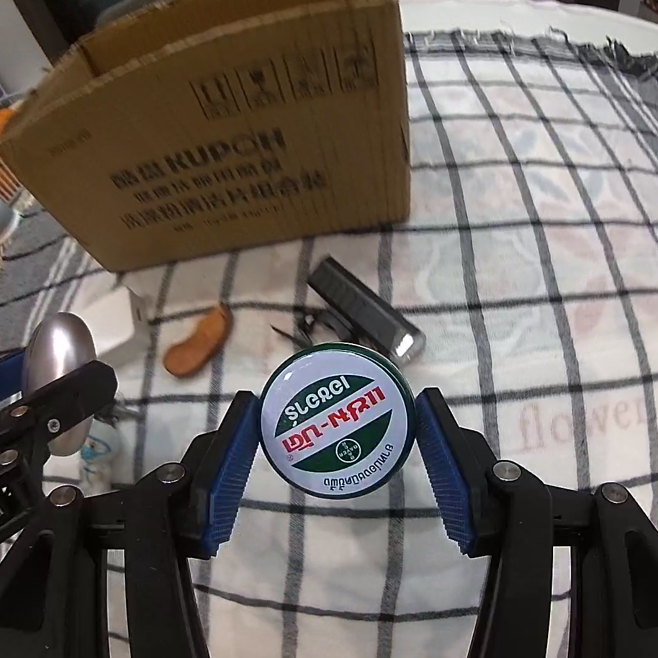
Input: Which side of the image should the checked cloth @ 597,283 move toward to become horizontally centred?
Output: left
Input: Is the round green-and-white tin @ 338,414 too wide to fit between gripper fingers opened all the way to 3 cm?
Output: yes
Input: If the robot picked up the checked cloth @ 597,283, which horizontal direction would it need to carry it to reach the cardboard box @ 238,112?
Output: left
